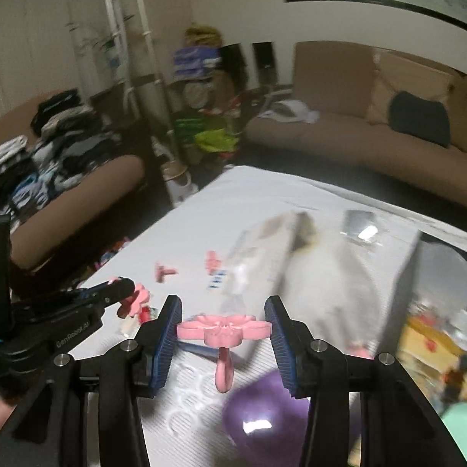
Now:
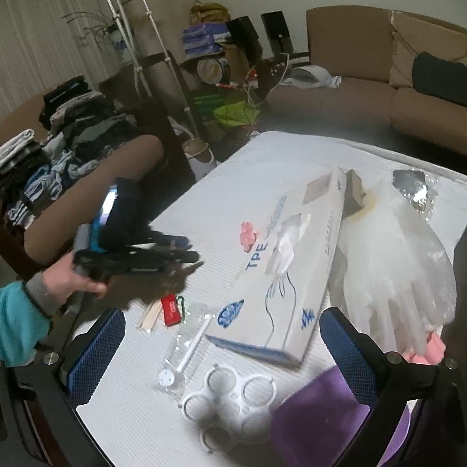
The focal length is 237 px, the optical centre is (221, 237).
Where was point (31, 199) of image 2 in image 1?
[18, 205]
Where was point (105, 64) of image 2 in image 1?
[99, 78]
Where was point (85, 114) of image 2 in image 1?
[75, 128]
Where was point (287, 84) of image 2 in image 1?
[266, 116]
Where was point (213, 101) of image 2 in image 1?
[195, 125]
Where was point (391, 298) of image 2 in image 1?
[319, 318]
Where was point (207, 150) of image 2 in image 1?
[185, 174]
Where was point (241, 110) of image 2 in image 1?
[220, 137]
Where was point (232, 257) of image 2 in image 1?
[197, 278]
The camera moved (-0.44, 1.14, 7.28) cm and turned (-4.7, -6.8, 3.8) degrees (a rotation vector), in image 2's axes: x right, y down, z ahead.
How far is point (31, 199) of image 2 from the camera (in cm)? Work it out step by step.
Match in image 1: (18, 205)
Lens distortion: too large to triangulate
Estimated depth ≈ 65.4 cm
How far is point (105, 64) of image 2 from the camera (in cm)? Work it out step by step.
Match in image 1: (99, 78)
Lens distortion: too large to triangulate
Estimated depth ≈ 106.0 cm
